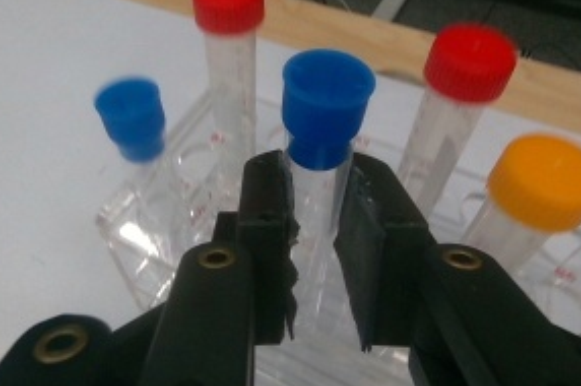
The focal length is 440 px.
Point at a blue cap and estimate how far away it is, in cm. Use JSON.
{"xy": [328, 80], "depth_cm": 6.4}
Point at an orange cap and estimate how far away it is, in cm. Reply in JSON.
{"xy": [547, 179], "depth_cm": 9.0}
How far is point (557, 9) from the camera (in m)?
1.51
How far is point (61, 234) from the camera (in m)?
0.22
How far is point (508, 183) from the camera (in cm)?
9.5
